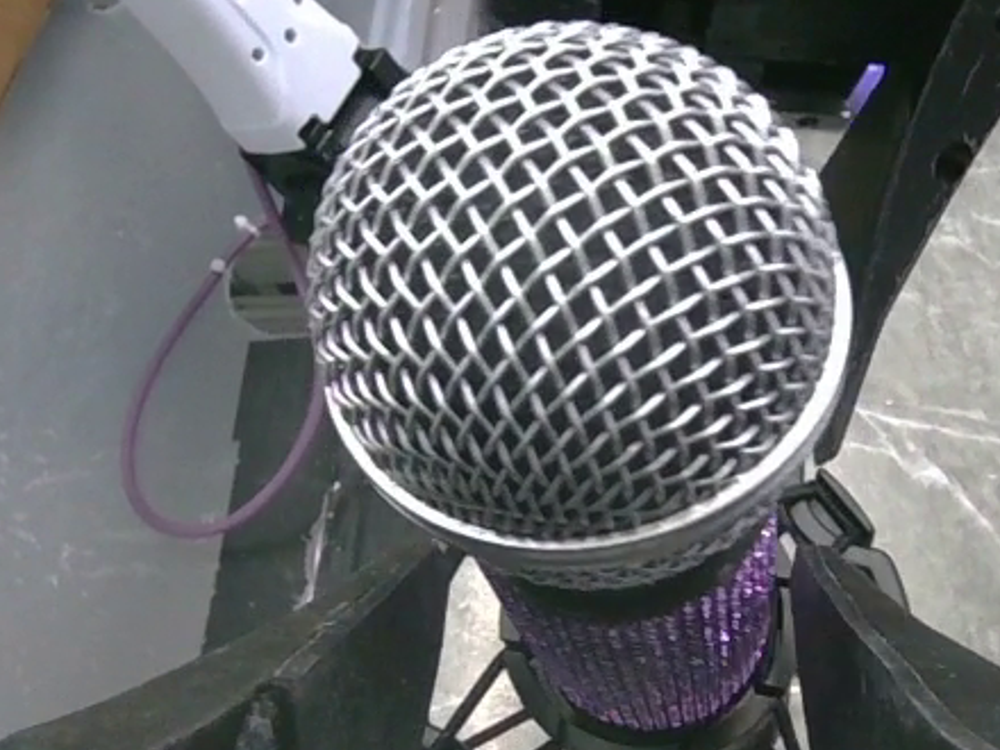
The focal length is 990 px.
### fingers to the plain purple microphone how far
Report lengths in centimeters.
7.1 cm

